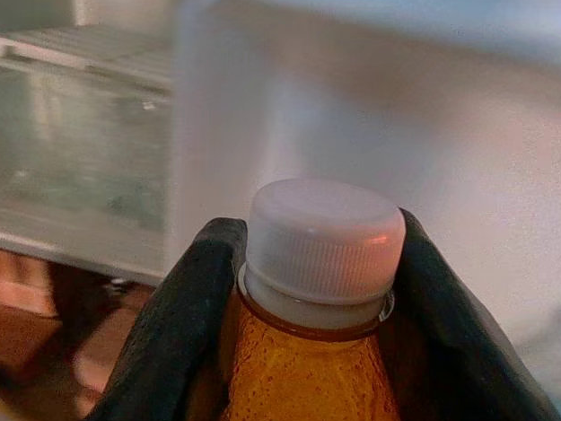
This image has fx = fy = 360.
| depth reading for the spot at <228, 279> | 3 inches. |
